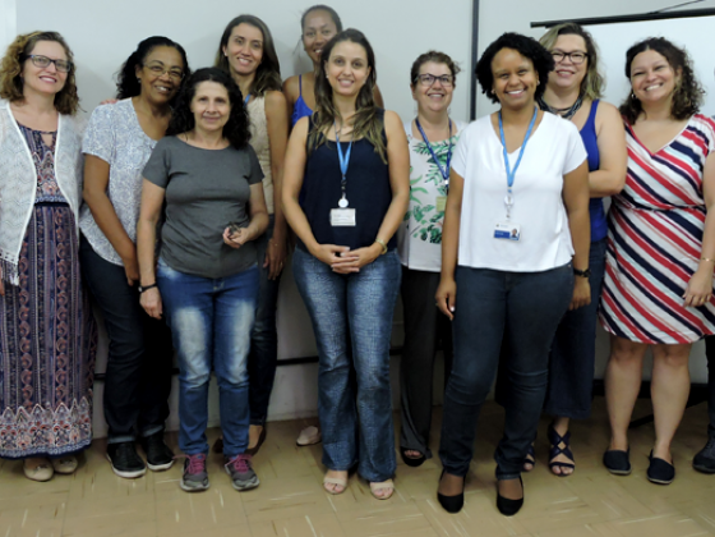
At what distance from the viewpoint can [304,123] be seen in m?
2.21

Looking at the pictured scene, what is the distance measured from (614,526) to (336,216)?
4.58 ft

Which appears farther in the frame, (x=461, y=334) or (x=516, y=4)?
(x=516, y=4)

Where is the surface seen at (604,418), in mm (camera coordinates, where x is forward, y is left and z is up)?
(3171, -1179, -716)

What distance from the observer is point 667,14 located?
114 inches

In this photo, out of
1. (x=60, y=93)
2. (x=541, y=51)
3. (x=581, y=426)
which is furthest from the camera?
(x=581, y=426)

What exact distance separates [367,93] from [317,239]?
519 millimetres

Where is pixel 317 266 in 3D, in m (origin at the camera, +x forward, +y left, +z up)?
(2.22, 0.13, 0.01)

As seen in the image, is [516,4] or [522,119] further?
[516,4]

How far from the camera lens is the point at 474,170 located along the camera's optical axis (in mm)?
2092

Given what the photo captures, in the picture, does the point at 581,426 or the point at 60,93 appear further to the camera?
the point at 581,426

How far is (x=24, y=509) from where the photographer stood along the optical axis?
90.8 inches

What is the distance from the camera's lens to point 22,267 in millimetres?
2321

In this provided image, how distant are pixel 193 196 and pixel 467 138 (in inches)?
36.9

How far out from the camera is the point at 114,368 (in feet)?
8.33

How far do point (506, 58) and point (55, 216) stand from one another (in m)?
1.62

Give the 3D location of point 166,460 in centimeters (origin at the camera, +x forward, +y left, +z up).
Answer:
(263, 76, -76)

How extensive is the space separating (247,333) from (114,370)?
57 centimetres

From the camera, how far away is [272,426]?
10.2 ft

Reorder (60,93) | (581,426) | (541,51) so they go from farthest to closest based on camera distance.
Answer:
(581,426) → (60,93) → (541,51)

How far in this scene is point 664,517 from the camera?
2295 mm

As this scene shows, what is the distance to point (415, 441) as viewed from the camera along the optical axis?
2.69 metres

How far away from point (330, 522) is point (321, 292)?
78cm
